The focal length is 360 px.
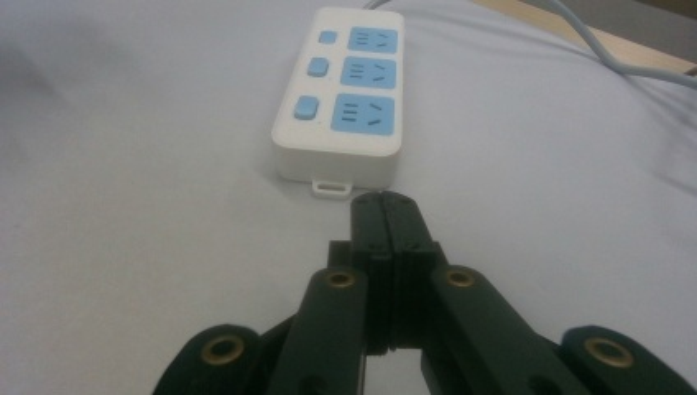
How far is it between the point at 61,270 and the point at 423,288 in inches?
7.14

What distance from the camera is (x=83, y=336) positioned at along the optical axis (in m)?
0.153

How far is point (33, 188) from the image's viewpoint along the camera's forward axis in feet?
0.659

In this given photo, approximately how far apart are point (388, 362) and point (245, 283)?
0.075 metres

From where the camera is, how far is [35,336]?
153mm

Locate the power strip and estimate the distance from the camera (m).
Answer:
(346, 91), 0.217 m

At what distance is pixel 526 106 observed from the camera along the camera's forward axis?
0.870ft

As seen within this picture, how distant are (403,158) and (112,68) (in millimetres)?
234

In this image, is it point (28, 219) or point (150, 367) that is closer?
point (150, 367)

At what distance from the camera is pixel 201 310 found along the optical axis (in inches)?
6.42

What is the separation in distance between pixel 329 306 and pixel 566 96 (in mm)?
289

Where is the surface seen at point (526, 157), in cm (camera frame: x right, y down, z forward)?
(11.7, -2.6, 23.2)

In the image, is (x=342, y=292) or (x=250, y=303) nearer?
(x=342, y=292)

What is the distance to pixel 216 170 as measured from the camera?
215mm

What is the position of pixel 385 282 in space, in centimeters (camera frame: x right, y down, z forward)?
(0.8, 1.9, 8.1)

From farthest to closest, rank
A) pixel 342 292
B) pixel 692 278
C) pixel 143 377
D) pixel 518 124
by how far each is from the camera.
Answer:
pixel 518 124, pixel 692 278, pixel 143 377, pixel 342 292

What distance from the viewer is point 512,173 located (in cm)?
22.2

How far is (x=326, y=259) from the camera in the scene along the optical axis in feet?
0.595
